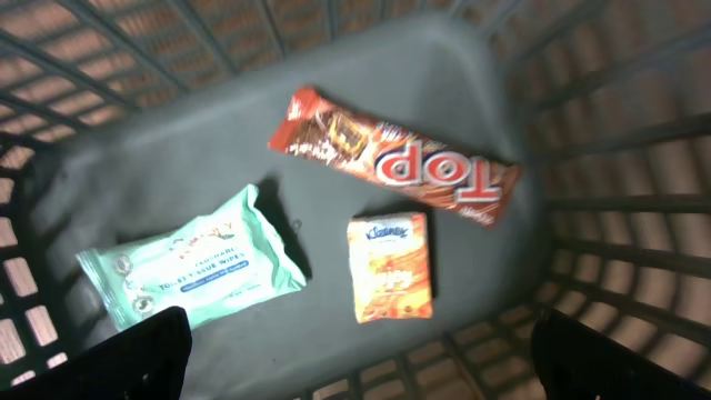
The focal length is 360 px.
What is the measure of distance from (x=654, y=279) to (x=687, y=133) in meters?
0.079

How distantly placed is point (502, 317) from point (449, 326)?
3.9 centimetres

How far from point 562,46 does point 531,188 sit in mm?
106

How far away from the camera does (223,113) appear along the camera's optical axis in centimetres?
26.5

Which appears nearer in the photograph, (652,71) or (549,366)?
(549,366)

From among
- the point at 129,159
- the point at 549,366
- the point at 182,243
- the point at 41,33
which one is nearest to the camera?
the point at 549,366

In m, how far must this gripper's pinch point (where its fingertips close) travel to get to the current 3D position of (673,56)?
0.171

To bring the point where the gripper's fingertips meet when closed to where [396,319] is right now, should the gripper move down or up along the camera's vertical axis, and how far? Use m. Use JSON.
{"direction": "down", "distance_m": 0.056}

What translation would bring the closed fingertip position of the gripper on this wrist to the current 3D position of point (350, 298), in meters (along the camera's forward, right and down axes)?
(0.176, -0.005, 0.040)

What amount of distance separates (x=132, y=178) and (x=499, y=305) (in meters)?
0.287

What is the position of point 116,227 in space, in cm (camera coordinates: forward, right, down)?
(26.3, -17.9, 2.0)

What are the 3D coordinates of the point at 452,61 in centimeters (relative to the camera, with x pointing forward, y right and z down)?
(27.2, 7.1, -10.5)

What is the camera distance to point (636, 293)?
19.8cm

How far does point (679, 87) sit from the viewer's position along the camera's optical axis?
152 millimetres

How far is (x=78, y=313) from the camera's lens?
25.9 centimetres

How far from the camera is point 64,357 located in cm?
24.5

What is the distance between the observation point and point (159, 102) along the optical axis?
24.7cm

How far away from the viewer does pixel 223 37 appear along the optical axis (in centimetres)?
20.6

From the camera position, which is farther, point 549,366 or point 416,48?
point 416,48

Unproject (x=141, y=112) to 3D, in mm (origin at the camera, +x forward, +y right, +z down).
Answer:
(250, -152, -61)

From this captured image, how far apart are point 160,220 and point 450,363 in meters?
0.227

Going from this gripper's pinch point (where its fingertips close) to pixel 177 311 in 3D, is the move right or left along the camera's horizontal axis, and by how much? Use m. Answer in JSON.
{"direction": "left", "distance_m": 0.046}

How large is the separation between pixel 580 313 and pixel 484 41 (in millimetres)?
196

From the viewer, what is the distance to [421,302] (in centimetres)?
24.8

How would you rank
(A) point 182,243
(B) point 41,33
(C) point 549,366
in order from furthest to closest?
1. (A) point 182,243
2. (B) point 41,33
3. (C) point 549,366

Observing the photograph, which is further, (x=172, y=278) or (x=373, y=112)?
(x=373, y=112)

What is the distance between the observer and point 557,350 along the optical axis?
82 mm
